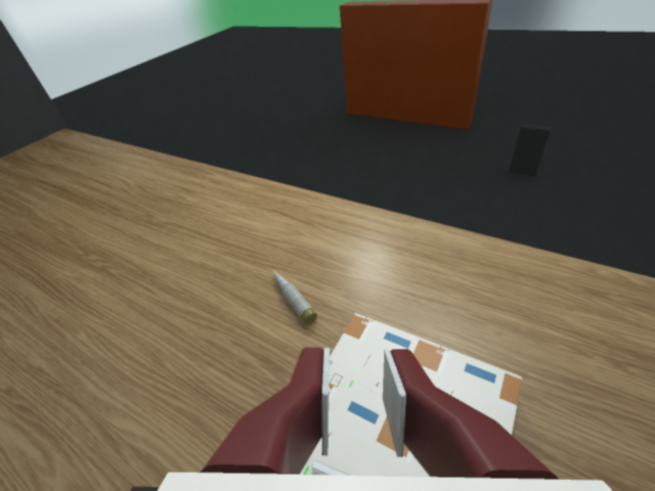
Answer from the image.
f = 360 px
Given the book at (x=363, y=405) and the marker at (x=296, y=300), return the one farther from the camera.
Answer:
The marker
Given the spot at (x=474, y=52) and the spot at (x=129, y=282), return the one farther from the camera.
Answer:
The spot at (x=474, y=52)
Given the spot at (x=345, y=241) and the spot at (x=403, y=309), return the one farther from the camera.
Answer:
The spot at (x=345, y=241)
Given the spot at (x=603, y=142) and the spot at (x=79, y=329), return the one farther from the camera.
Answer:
The spot at (x=603, y=142)
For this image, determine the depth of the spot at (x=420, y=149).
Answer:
215.5 centimetres
